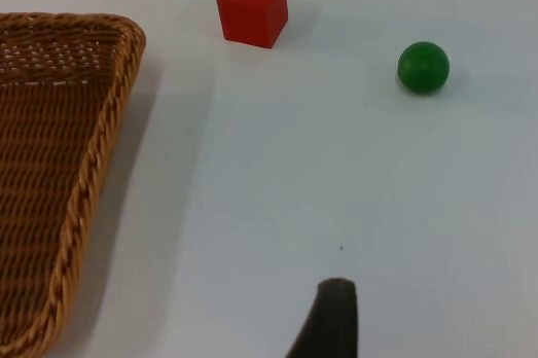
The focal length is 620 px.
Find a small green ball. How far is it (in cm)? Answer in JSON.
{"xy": [422, 68], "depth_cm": 51.4}
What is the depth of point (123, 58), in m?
0.482
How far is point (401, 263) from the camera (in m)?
0.430
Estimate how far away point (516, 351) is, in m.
0.388
